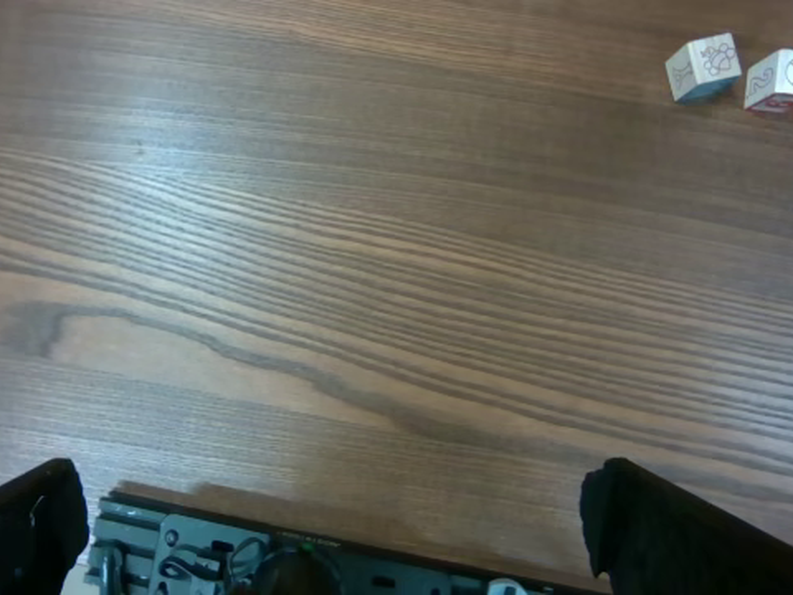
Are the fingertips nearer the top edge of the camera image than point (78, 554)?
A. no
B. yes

B.

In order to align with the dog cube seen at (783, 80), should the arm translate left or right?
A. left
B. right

B.

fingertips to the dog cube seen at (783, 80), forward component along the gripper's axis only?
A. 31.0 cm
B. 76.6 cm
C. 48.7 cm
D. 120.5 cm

A.

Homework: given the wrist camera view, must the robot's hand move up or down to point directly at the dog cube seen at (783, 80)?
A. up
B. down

A.

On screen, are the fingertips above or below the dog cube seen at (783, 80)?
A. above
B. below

B.

